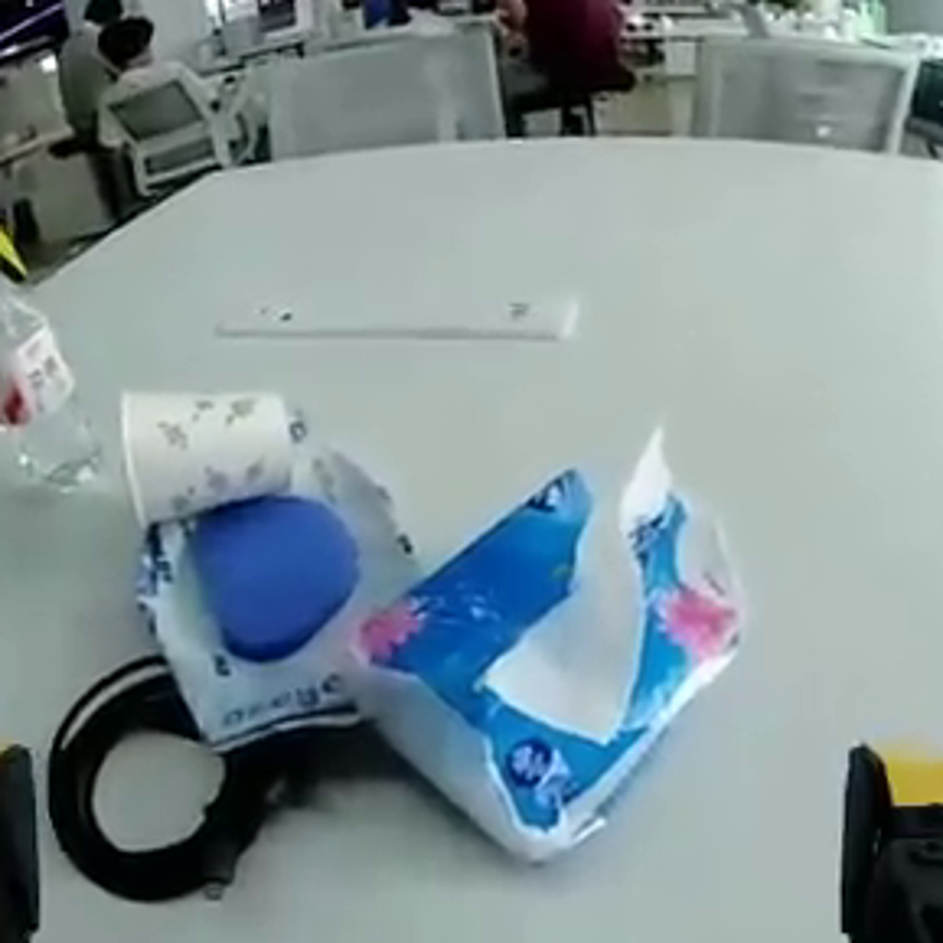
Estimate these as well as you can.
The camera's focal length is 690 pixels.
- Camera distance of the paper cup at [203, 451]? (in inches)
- about 13.1 inches
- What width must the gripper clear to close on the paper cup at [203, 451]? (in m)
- about 0.057 meters
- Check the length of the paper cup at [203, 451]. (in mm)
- about 87 millimeters
